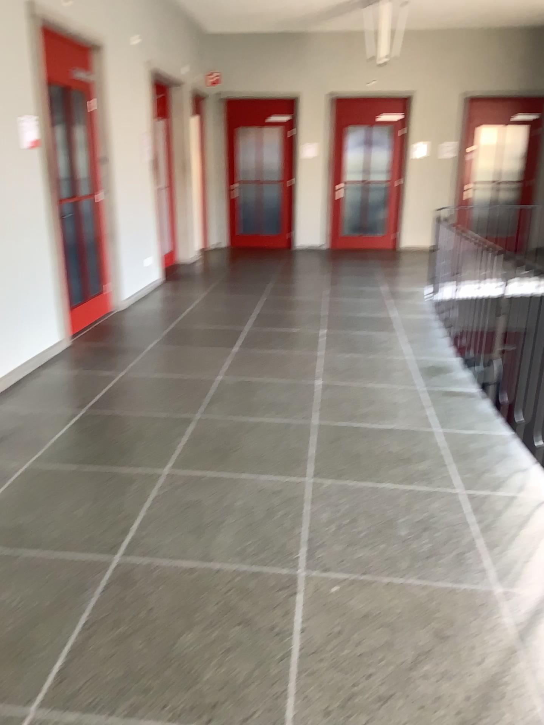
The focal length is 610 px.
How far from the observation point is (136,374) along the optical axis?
424cm

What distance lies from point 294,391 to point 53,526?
1.90m

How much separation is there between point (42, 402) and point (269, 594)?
2.24 metres

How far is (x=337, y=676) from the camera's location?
177 cm

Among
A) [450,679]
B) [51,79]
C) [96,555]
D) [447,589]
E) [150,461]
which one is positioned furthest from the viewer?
[51,79]

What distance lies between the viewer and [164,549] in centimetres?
234

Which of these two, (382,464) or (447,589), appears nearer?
(447,589)

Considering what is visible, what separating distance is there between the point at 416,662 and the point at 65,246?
13.7 feet

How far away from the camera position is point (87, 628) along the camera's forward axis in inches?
75.9

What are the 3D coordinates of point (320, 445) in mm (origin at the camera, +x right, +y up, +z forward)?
(252, -452, 3246)

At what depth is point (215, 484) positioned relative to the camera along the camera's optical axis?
2.82m

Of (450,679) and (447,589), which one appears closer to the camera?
(450,679)

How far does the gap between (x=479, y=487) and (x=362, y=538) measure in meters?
0.74

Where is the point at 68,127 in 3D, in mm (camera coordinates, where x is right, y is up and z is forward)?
(-1678, 1907, 4953)

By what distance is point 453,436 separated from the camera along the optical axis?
338cm

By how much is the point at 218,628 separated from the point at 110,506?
0.89 meters

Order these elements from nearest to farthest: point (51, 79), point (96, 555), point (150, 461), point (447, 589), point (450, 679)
point (450, 679) → point (447, 589) → point (96, 555) → point (150, 461) → point (51, 79)

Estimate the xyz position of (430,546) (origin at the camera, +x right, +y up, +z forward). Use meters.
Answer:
(0.62, -0.73, 2.38)

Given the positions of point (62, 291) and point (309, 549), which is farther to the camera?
point (62, 291)

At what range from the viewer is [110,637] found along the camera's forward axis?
189 cm

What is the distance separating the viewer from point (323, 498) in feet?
8.91

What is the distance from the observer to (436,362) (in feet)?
15.1

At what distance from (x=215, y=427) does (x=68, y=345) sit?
1.94m
